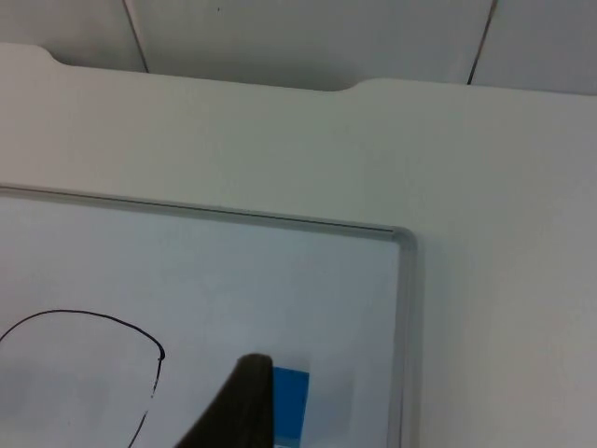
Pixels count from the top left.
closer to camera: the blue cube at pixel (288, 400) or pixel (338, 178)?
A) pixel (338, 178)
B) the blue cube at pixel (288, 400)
B
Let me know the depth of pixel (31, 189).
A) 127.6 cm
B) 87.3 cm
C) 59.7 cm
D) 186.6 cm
C
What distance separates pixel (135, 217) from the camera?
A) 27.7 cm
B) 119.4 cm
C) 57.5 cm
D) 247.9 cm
C
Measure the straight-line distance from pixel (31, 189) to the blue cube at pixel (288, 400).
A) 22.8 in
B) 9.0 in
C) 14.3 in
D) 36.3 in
C
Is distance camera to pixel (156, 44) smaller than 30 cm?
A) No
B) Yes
A
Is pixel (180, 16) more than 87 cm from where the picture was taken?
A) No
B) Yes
A
